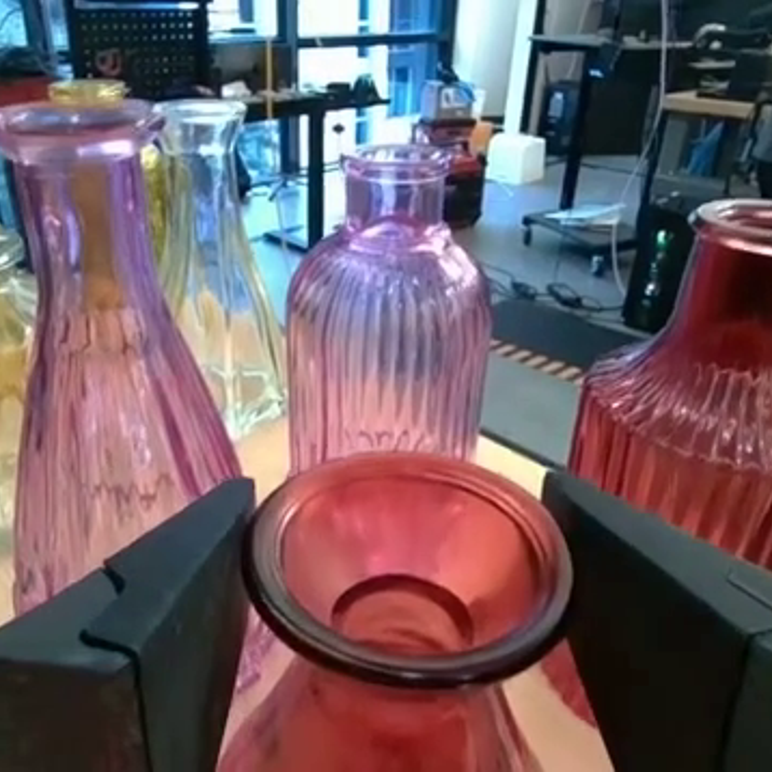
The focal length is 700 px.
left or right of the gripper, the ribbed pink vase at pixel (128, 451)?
left
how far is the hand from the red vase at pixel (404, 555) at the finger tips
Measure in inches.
approx. 0.4 inches
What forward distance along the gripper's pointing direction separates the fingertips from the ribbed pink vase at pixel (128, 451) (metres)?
approx. 0.040 metres
